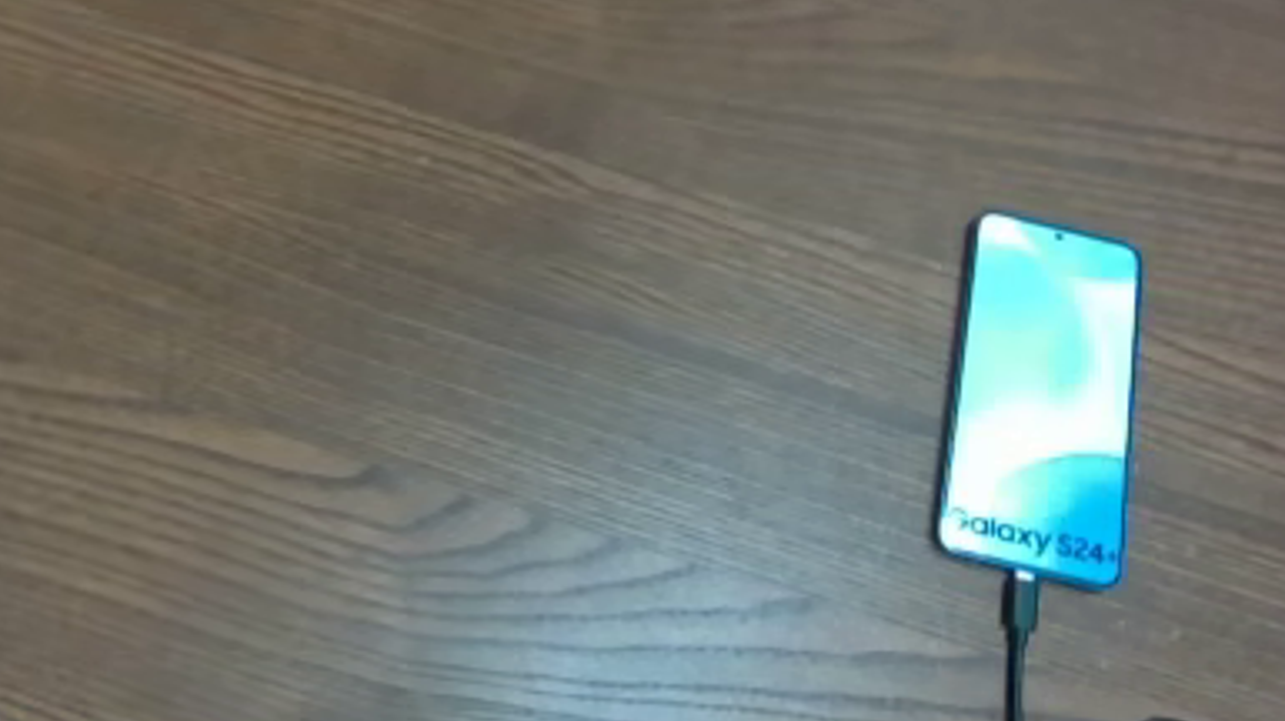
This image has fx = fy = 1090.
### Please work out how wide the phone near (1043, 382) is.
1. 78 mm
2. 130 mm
1.

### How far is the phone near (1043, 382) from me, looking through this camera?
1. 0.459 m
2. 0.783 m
1.

